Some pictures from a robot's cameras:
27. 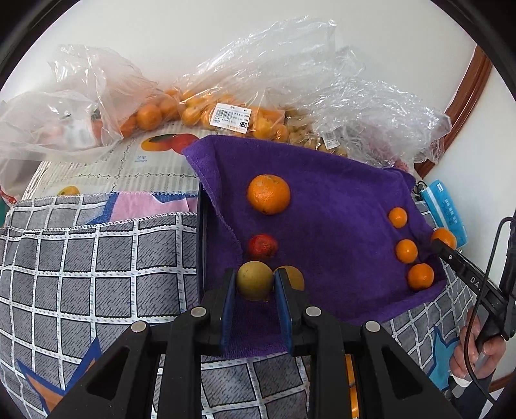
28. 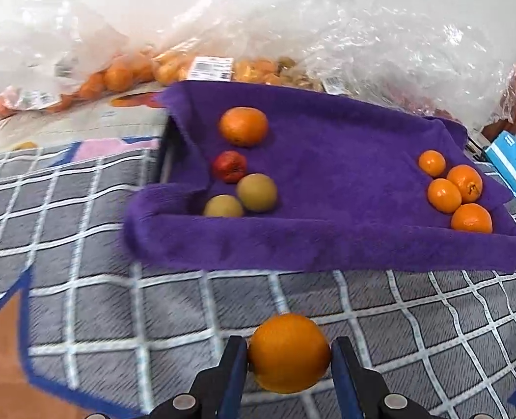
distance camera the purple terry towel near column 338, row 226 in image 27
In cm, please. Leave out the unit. 21.6
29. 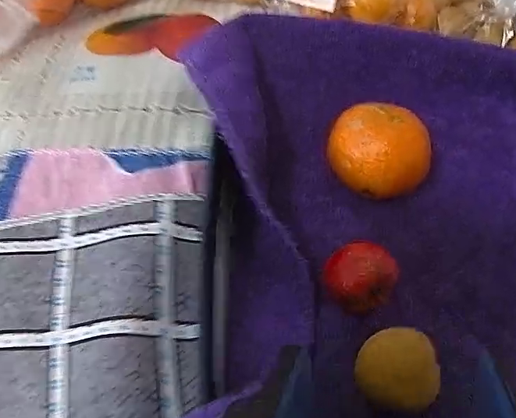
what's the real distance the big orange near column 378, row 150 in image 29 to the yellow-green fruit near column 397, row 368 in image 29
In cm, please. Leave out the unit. 8.2
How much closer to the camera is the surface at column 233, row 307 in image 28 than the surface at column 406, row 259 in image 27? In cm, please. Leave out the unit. 3.9
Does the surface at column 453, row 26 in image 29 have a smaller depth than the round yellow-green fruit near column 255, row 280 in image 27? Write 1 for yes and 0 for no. 0
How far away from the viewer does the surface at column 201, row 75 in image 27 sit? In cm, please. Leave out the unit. 22.2
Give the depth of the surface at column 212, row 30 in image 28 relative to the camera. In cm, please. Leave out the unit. 34.2
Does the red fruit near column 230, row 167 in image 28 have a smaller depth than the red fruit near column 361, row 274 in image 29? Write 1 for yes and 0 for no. 0
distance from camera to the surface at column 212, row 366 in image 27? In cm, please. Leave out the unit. 11.5
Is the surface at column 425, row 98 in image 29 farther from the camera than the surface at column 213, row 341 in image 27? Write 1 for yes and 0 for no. 1
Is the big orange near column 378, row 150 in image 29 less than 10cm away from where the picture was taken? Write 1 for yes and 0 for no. 0
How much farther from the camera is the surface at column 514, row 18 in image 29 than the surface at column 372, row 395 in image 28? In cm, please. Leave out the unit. 18.1
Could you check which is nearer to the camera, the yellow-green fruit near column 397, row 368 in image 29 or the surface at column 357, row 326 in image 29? yellow-green fruit near column 397, row 368 in image 29
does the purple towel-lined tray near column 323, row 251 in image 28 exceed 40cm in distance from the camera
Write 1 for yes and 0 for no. 0
